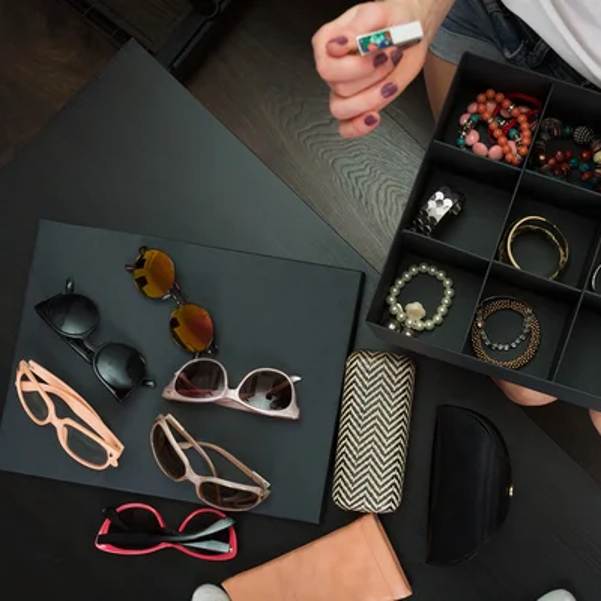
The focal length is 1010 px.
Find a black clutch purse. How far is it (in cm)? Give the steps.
Pixel: (466, 486)
Edges: (459, 562), (472, 412)
Apparent size = √((472 - 459)² + (562 - 412)²) = 151 px
Real size ≈ 15.5 cm
Distance = focal length × real size / apparent size = 1010 × 15.5 / 151 = 103.7 cm
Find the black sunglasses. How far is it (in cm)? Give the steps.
Pixel: (102, 356)
Edges: (51, 298), (137, 386)
Apparent size = √((137 - 51)² + (386 - 298)²) = 123 px
Real size ≈ 12.6 cm
Distance = focal length × real size / apparent size = 1010 × 12.6 / 123 = 103.5 cm
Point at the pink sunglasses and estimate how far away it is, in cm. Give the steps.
Pixel: (239, 397)
Edges: (172, 380), (296, 398)
Apparent size = √((296 - 172)² + (398 - 380)²) = 125 px
Real size ≈ 12.9 cm
Distance = focal length × real size / apparent size = 1010 × 12.9 / 125 = 104.2 cm
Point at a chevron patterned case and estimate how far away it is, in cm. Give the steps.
Pixel: (373, 431)
Edges: (365, 511), (382, 352)
Apparent size = √((382 - 365)² + (511 - 352)²) = 160 px
Real size ≈ 16.4 cm
Distance = focal length × real size / apparent size = 1010 × 16.4 / 160 = 103.5 cm
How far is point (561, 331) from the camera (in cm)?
109.5
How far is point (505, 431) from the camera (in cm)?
104.9
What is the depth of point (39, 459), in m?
1.044
